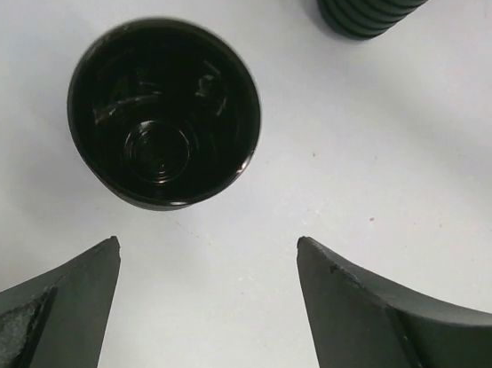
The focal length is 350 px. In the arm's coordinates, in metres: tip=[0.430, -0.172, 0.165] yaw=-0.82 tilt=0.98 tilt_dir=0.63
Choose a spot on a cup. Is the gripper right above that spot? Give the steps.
Cup: pixel (162, 113)
Going straight down, the gripper lands at: (178, 242)
Offset right in the picture ~ -0.016 m
Offset up in the picture ~ 0.090 m
Picture right, in the arm's axes = (cos(yaw), sin(yaw)) = (cos(-0.82), sin(-0.82)) = (0.682, -0.731)
Picture up, in the arm's axes = (-sin(yaw), cos(yaw)) = (0.731, 0.682)
Move = offset right * picture right + offset up * picture up = -0.016 * (0.682, -0.731) + 0.090 * (0.731, 0.682) = (0.055, 0.073) m
New position = tip + move = (0.430, -0.172) + (0.055, 0.073) = (0.485, -0.099) m
Length of the move = sqrt(0.055**2 + 0.073**2) = 0.091 m
Lined up (within 0.02 m)? 0.091 >= 0.02, so no
